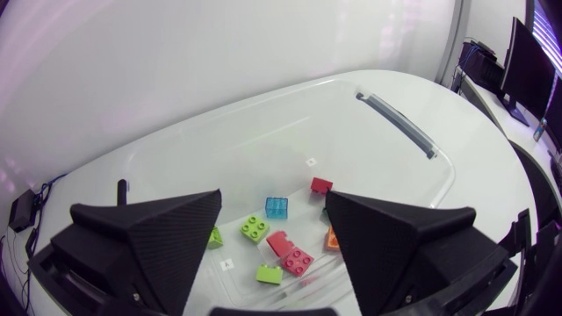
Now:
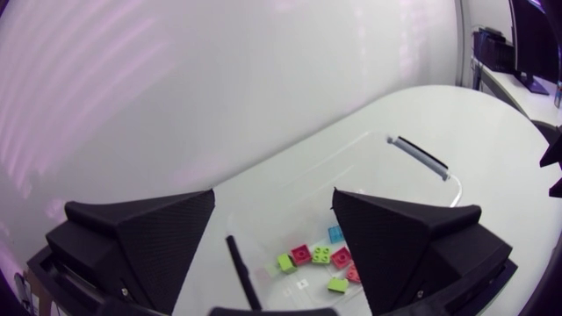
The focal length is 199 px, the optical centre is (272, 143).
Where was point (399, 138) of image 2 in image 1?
[371, 96]
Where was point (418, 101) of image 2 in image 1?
[392, 83]
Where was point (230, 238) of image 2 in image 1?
[122, 182]
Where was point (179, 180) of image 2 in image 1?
[114, 123]
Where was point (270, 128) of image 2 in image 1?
[221, 75]
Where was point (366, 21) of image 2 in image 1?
out of view
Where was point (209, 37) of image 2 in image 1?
out of view
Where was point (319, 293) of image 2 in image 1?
[245, 279]
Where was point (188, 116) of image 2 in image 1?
[132, 48]
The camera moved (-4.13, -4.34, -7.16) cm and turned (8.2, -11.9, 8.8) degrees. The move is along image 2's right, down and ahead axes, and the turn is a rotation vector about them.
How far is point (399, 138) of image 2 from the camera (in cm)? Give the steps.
In image 1: (371, 96)
Lens distortion: too large to triangulate
Depth by eye ≈ 27.5 cm
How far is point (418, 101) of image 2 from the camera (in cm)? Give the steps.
In image 1: (392, 83)
Lens distortion: too large to triangulate
Depth by eye ≈ 58.2 cm
